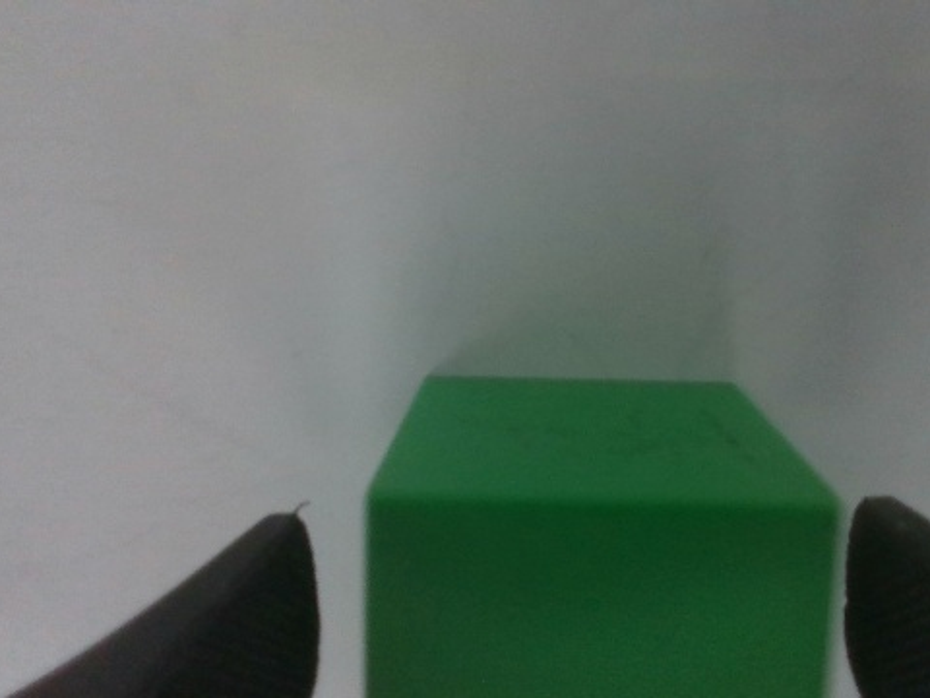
Depth of the green cube from the viewer? Use a full sentence.
From the lens, the green cube is about 9.7 cm away.
For alignment with the green cube, how should the TCP move across and up or down in its own frame? Use a full sentence.
The sideways and vertical offset from the gripper's axis to the green cube is 0.1 cm to the right and 1.8 cm up.
